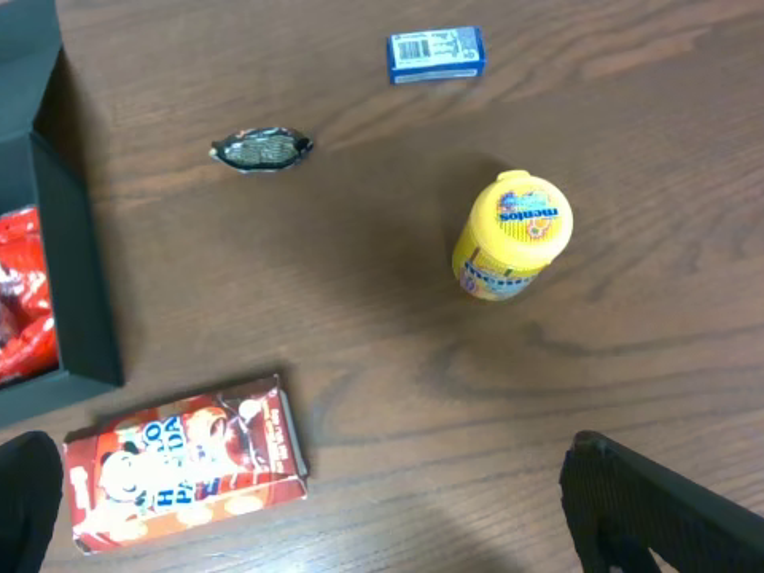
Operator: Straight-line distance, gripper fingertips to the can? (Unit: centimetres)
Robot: 23.9
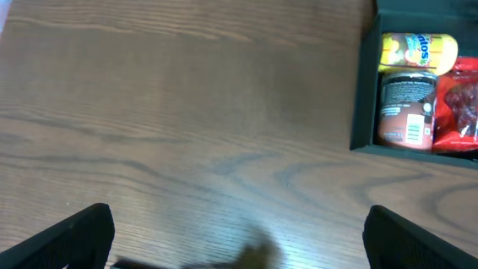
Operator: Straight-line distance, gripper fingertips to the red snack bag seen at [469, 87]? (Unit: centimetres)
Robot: 41.7
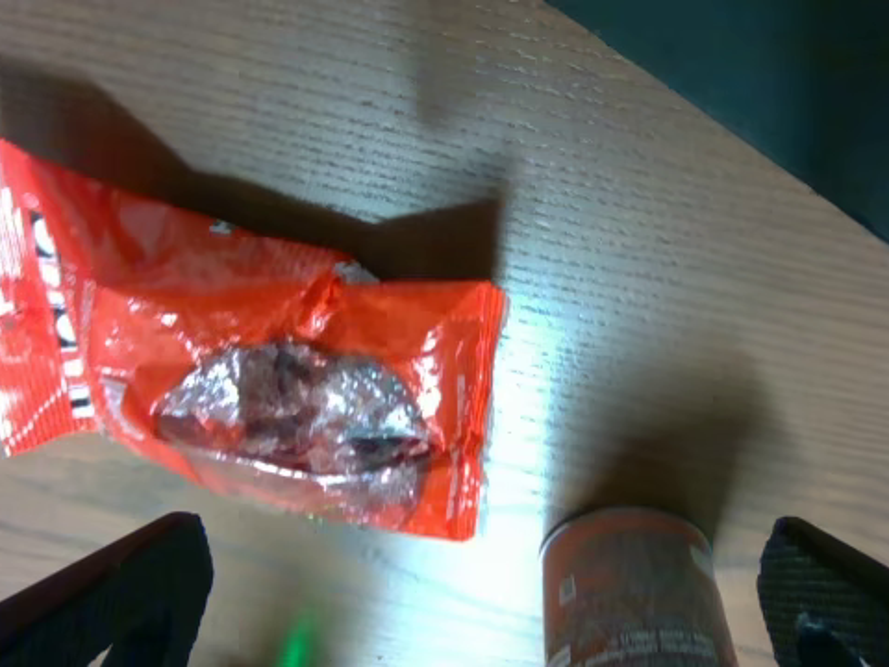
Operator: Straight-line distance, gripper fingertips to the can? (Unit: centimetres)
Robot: 12.3
